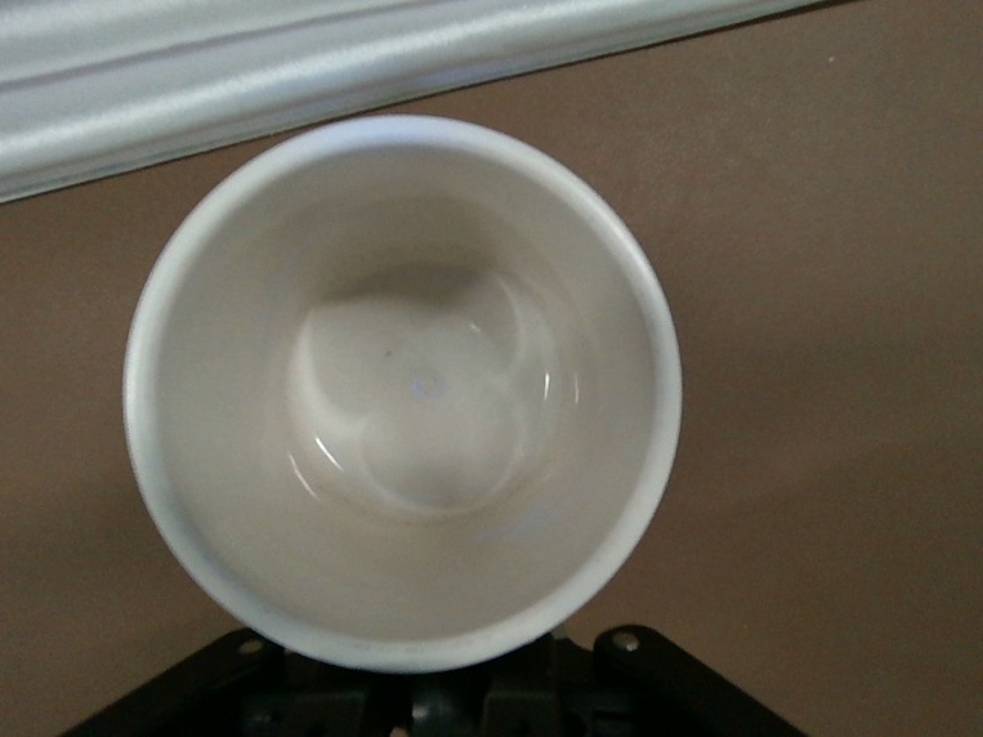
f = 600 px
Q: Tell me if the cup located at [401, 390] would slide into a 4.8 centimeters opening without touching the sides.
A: No
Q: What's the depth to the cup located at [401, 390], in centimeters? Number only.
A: 18.4
